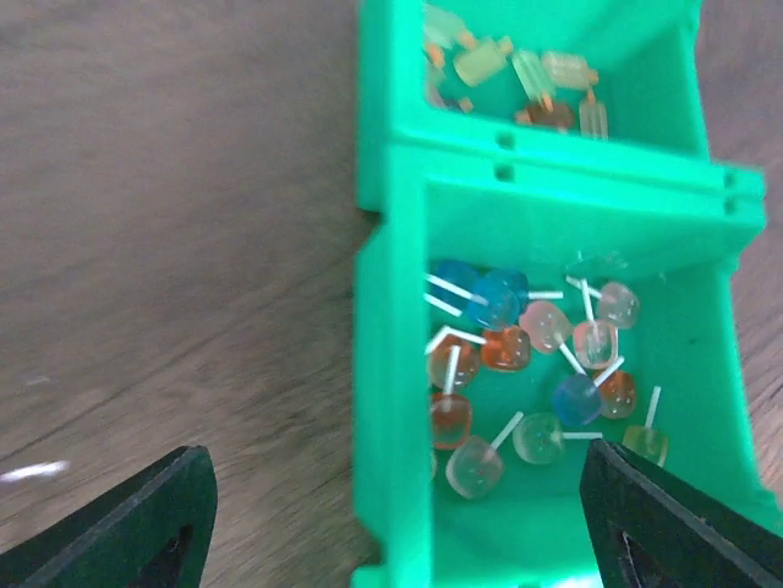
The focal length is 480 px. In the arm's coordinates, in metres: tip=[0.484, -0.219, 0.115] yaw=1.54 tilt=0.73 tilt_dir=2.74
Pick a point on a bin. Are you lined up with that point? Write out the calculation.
Bin: pixel (551, 223)
Where the gripper would land if lowered straight down: (372, 463)
Offset right in the image ≈ 0.070 m
Offset up in the image ≈ 0.077 m
Image right, in the arm's axes = (cos(yaw), sin(yaw)) = (cos(1.54), sin(1.54)) = (0.031, 1.000)
Image up, in the arm's axes = (-sin(yaw), cos(yaw)) = (-1.000, 0.031)
Move = offset right * image right + offset up * image up = 0.070 * (0.031, 1.000) + 0.077 * (-1.000, 0.031) = (-0.075, 0.072) m
New position = tip + move = (0.484, -0.219) + (-0.075, 0.072) = (0.409, -0.147) m
Length of the move = sqrt((-0.075)^2 + 0.072^2) = 0.104 m
Lined up (within 0.02 m)? 0.104 >= 0.02, so no
